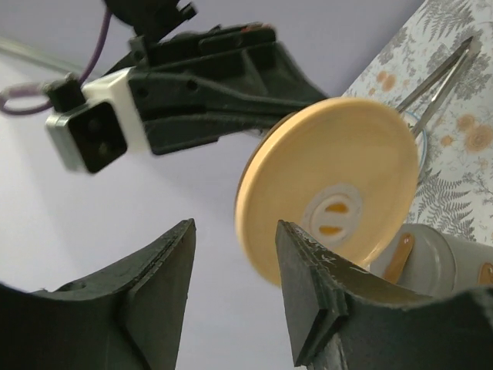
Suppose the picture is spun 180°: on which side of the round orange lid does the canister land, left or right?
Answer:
Left.
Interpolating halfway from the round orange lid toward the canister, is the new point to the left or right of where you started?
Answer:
Right.
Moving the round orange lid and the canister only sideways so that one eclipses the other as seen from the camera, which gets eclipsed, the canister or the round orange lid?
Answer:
The canister.
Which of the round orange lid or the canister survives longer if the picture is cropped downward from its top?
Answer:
The canister.
